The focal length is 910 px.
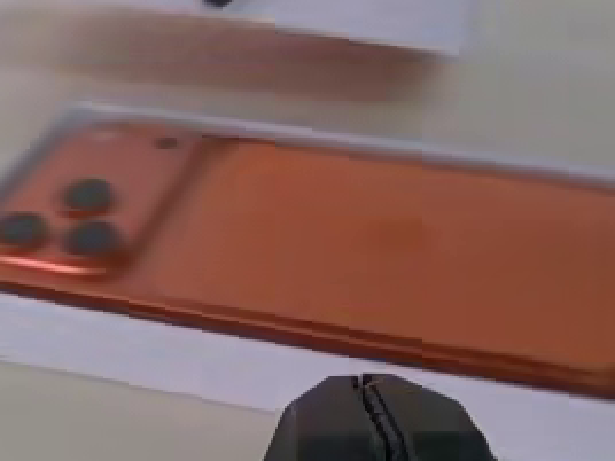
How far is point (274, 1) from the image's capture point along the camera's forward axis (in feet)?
1.012

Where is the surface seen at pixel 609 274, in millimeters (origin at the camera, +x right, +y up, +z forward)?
(68, -10, 205)

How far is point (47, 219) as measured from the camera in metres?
0.224

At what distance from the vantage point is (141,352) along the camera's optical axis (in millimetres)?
204

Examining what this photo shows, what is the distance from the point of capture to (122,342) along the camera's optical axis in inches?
8.04

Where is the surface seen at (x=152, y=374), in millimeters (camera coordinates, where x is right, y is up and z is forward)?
(-36, -34, 209)

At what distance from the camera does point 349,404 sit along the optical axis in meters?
0.082

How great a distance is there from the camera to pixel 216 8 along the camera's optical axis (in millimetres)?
307

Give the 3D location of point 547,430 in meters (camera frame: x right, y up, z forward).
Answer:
(0.049, -0.041, 0.184)

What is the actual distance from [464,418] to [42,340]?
0.503 ft

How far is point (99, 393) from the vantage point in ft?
0.693

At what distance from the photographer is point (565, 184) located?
9.30 inches

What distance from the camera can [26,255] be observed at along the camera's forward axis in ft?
0.690

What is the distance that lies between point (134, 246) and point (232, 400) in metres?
0.043
